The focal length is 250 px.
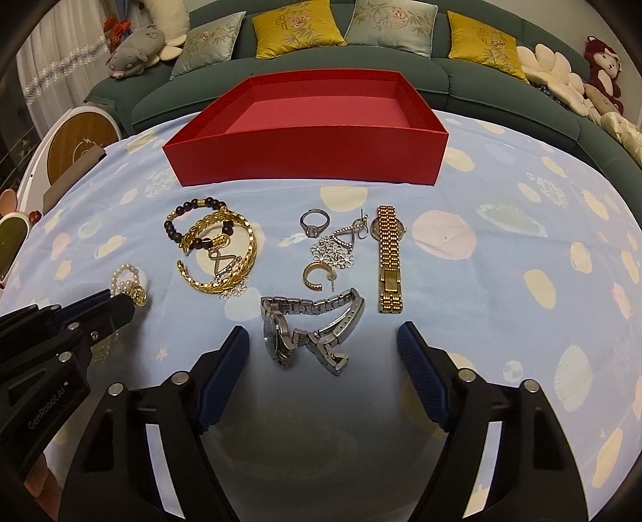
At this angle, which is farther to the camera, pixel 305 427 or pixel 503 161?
pixel 503 161

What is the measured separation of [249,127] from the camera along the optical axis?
0.277m

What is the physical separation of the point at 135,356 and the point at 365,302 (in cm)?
14.7

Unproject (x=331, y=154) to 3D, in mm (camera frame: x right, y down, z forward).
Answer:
(8, -79, 174)

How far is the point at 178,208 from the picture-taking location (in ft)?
0.617

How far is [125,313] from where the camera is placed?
109 mm

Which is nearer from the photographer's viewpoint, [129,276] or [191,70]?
[129,276]

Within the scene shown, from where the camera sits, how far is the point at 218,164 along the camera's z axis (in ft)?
0.620

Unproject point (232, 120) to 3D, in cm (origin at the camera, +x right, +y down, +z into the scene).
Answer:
(-12.3, -19.4, 28.7)

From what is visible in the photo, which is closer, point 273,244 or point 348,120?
point 273,244

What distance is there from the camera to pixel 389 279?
0.134 metres

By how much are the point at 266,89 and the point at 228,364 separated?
39.9 centimetres

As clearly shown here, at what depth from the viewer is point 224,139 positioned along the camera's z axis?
167 millimetres

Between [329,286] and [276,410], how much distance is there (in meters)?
0.073

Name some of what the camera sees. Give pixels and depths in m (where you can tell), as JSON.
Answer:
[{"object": "gold watch", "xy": [388, 260], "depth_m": 0.143}, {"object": "dark bead bracelet", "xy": [189, 224]}, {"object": "silver watch", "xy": [283, 334], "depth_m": 0.105}, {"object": "silver ring", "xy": [315, 223]}]

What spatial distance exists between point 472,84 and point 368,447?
0.983 metres

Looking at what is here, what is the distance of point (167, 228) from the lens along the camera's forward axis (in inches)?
6.85

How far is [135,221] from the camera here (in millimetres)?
193
